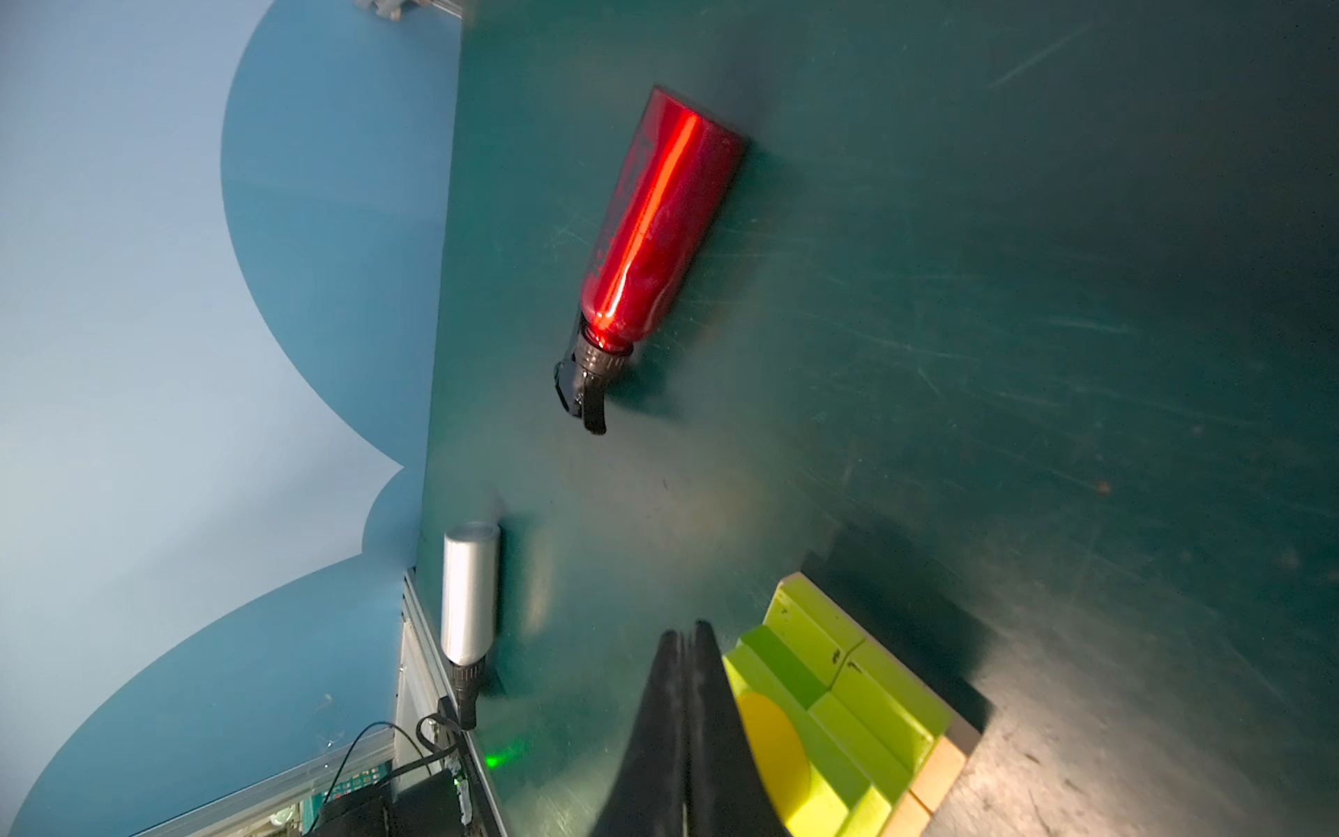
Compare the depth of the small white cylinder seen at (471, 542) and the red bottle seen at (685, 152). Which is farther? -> The small white cylinder
